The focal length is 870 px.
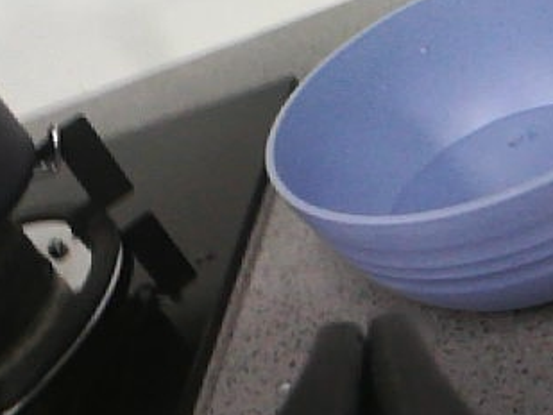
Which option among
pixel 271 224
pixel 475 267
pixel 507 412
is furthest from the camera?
pixel 271 224

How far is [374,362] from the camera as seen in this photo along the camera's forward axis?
0.099 meters

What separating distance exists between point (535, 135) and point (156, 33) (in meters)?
0.372

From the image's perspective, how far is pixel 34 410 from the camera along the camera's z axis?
368 mm

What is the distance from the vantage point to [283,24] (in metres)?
0.606

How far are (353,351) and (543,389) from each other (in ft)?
0.577

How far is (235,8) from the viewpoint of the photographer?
0.615 metres

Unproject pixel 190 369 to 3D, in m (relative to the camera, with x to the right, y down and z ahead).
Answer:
(-0.032, 0.061, 0.343)

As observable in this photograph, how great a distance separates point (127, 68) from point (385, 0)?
0.213 meters

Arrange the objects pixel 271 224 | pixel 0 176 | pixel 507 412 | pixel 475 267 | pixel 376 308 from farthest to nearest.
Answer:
pixel 271 224 > pixel 0 176 > pixel 376 308 > pixel 507 412 > pixel 475 267

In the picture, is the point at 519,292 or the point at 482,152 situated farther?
the point at 482,152

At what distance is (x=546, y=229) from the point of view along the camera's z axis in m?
0.222

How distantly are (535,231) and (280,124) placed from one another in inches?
4.51

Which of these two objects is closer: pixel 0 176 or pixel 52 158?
pixel 0 176

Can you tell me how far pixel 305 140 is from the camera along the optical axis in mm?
317

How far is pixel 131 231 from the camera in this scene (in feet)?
1.474

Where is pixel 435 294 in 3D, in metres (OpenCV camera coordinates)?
(0.046, 0.025, 0.254)

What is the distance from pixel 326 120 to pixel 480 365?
0.108 meters

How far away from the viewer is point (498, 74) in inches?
13.63

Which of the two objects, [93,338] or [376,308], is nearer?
[376,308]

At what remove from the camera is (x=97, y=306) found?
39.7 centimetres

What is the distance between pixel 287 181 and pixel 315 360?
18.8 centimetres

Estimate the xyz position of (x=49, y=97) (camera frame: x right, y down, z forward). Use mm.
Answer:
(-172, -85, 690)
